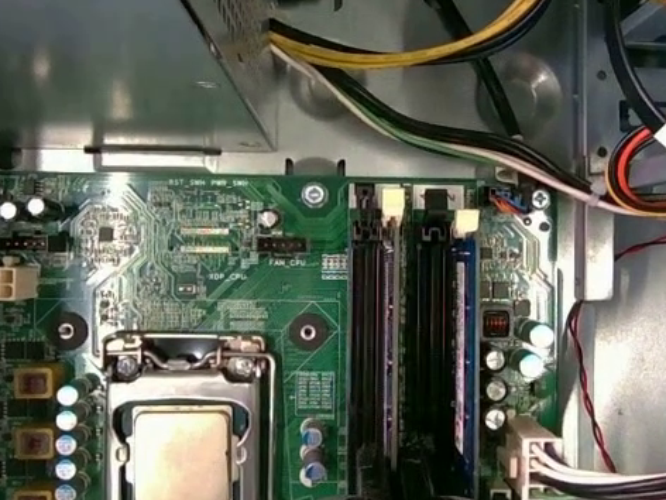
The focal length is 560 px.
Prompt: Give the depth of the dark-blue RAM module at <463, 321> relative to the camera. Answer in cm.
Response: Estimated at 16 cm.

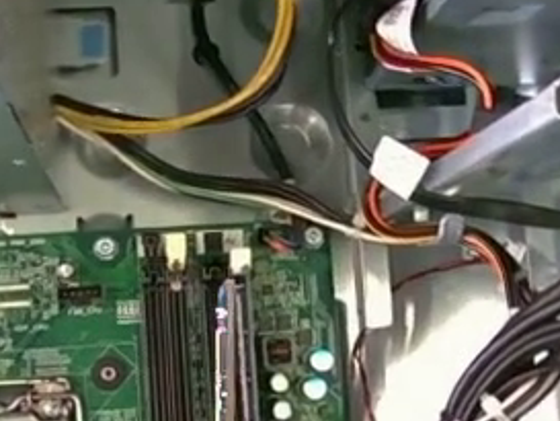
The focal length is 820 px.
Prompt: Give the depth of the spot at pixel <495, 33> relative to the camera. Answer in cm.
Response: Estimated at 27 cm.

